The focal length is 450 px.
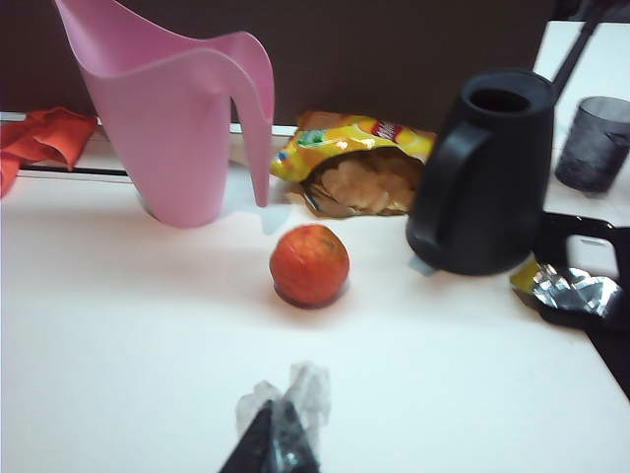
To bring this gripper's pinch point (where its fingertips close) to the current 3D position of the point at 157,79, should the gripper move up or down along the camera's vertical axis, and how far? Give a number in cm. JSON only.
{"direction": "up", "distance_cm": 16.8}

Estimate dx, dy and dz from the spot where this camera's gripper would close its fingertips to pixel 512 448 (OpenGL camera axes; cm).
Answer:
(14.7, -11.7, -22.8)

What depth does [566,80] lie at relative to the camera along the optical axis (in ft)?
1.692

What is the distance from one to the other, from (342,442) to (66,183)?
0.491m

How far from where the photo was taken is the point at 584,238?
17.88 inches

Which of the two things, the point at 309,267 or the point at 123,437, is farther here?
the point at 309,267

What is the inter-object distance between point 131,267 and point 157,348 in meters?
0.116

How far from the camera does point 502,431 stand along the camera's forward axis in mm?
334

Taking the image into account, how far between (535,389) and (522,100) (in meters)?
0.246

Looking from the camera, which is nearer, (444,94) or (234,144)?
(444,94)

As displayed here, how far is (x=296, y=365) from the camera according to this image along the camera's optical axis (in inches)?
14.81

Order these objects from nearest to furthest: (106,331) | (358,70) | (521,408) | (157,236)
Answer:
1. (521,408)
2. (106,331)
3. (157,236)
4. (358,70)

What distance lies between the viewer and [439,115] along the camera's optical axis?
62.4 cm

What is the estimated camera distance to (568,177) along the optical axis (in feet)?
1.926

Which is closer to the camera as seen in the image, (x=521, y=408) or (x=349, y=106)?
(x=521, y=408)

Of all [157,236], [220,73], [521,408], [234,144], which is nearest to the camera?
[521,408]

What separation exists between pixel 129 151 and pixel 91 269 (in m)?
0.129

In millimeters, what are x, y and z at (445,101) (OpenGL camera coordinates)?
(169, 181, -608)

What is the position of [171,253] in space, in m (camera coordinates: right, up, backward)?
(-0.161, -0.020, -0.486)

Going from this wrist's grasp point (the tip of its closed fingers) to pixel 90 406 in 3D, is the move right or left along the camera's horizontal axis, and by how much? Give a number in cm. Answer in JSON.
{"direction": "left", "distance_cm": 16.9}

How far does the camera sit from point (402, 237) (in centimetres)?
51.0

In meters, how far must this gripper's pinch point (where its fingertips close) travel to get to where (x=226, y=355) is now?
0.305

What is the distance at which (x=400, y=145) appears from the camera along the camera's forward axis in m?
0.526

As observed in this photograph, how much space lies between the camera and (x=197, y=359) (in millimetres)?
382

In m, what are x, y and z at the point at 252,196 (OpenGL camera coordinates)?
(-0.087, 0.049, -0.573)

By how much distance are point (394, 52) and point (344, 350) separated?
388mm

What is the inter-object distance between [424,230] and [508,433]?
0.585ft
